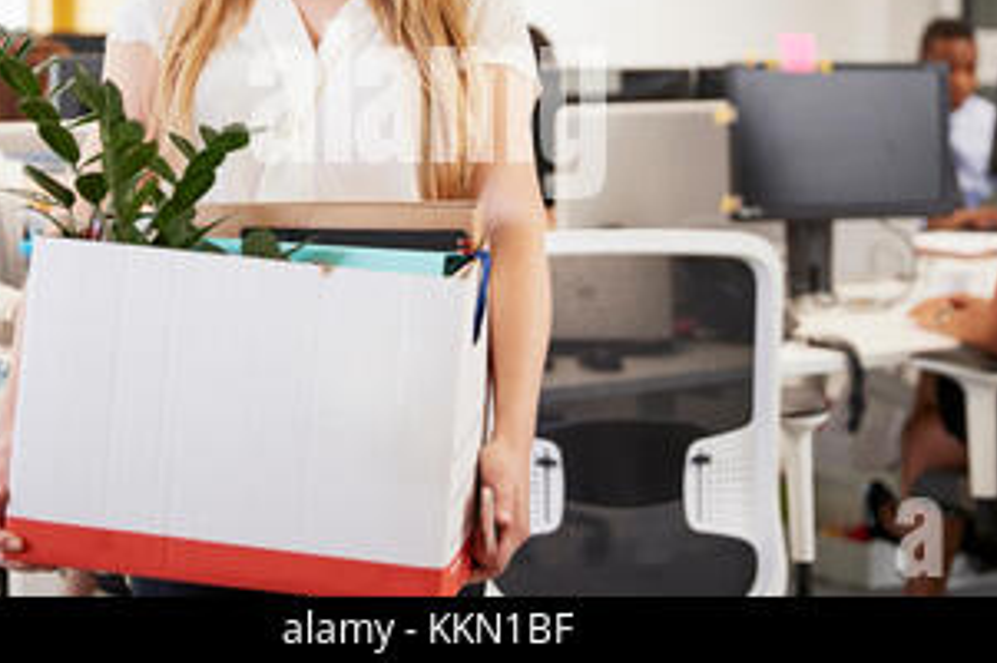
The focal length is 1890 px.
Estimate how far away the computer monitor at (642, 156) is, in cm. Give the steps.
Edge pixels: (557, 167), (730, 167)
True size ≈ 34.4 cm
Size in pixels = 730 - 557 = 173 px
Distance from the camera = focal length * true size / size in pixels = 1890 * 34.4 / 173 = 375.8 cm
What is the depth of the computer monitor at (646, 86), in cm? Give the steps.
Edge pixels: (612, 85), (693, 82)
True size ≈ 18.1 cm
Size in pixels = sqrt((693 - 612)^2 + (85 - 82)^2) = 81 px
Distance from the camera = focal length * true size / size in pixels = 1890 * 18.1 / 81 = 422.3 cm
